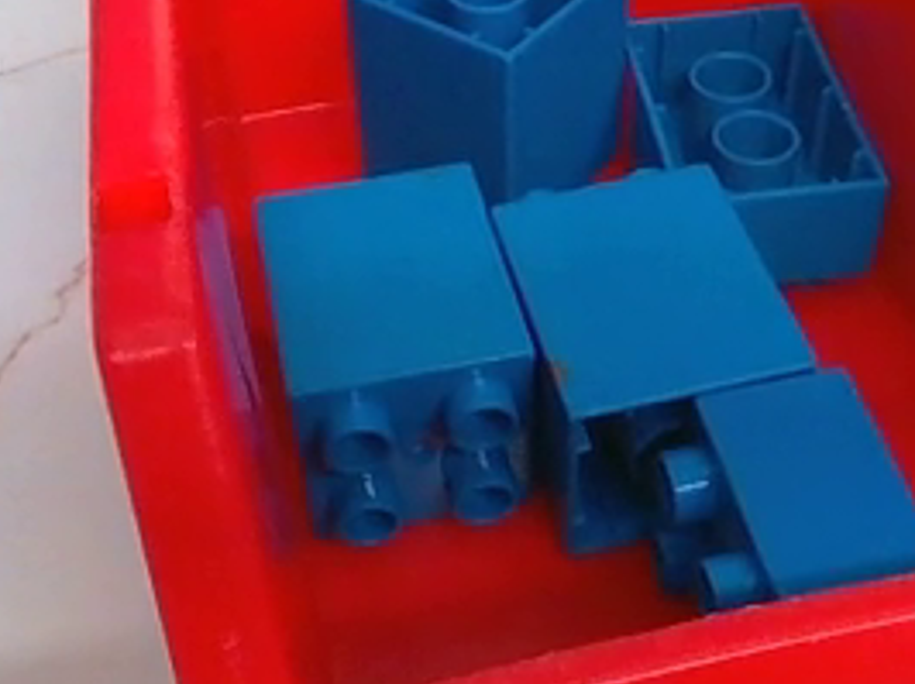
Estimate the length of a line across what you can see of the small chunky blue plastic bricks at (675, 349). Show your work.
Actual size ≈ 3.3 cm
Edges: (540, 378), (796, 325)
Size in the image = √((796 − 540)² + (378 − 325)²) = 261 px
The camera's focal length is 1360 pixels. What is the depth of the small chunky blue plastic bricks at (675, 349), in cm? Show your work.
Distance from the camera = focal length × actual size / size in the image = 1360 × 3.3 / 261 = 17.2 cm
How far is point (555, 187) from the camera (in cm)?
22.0
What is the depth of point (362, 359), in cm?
17.0
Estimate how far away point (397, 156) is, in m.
0.223
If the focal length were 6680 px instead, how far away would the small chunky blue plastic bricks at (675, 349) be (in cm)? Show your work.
Distance from the camera = focal length × actual size / size in the image = 6680 × 3.3 / 261 = 84.5 cm
